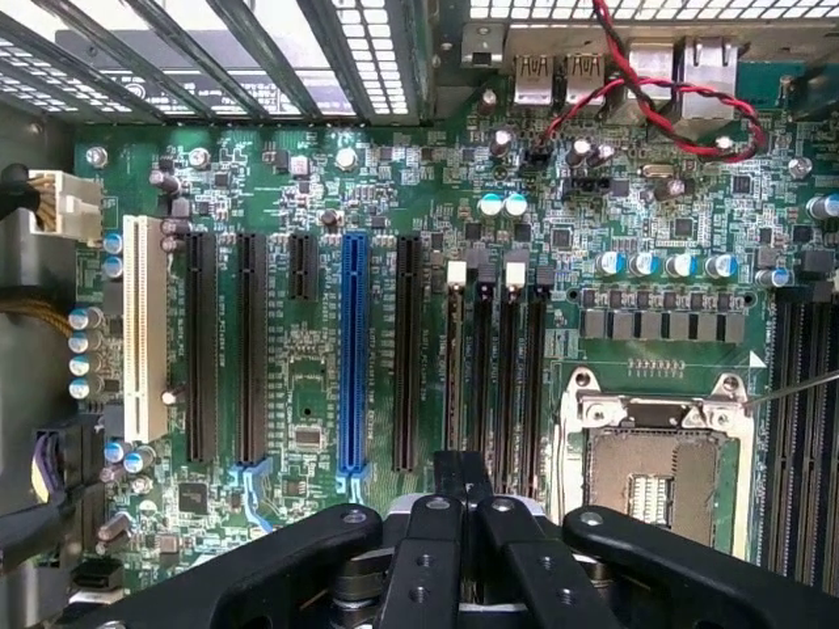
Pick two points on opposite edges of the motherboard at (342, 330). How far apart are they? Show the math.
Actual span: about 27.1 cm
Endpoints: (72, 343), (776, 310)
Span in the image = sqrt((776 - 72)^2 + (343 - 310)^2) = 705 px
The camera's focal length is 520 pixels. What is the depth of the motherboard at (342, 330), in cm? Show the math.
Distance = focal length * actual span / span in the image = 520 * 27.1 / 705 = 20.0 cm
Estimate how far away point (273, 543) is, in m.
0.093
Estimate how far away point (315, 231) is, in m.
0.202
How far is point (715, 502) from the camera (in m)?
0.199
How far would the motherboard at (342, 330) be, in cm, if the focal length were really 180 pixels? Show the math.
Distance = focal length * actual span / span in the image = 180 * 27.1 / 705 = 6.9 cm
